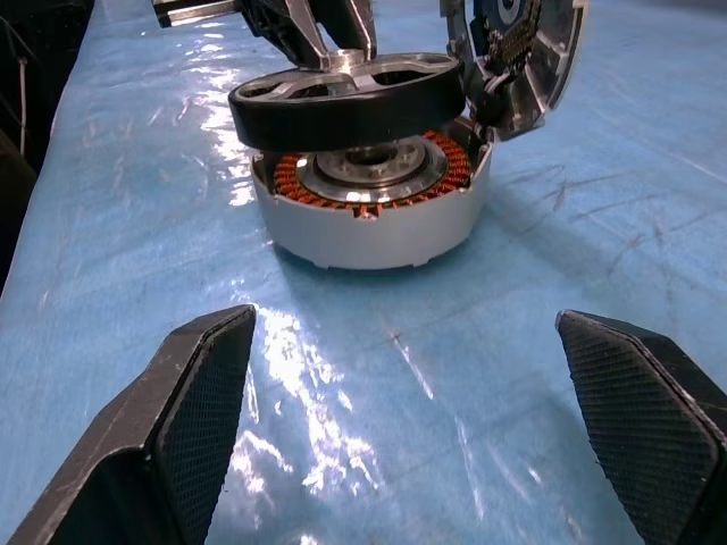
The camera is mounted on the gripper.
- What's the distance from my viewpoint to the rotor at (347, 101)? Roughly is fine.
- about 124 mm
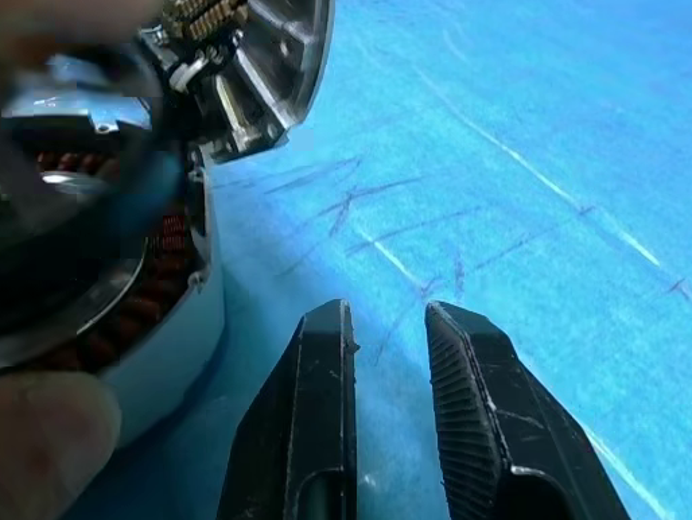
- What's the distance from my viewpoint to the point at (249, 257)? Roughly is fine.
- about 156 mm
